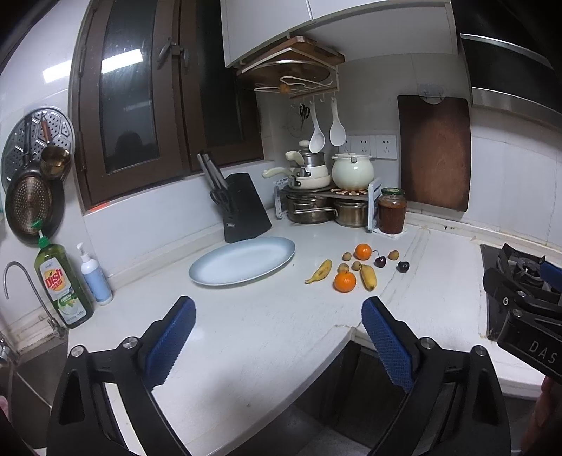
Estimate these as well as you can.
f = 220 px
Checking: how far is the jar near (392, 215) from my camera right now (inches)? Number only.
25.1

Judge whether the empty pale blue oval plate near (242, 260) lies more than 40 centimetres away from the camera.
Yes.

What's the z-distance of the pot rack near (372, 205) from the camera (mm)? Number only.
644

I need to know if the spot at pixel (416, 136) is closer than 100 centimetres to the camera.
Yes.

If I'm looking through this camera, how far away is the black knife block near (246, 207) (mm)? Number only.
712

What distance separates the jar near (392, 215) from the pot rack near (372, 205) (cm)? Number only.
7.7

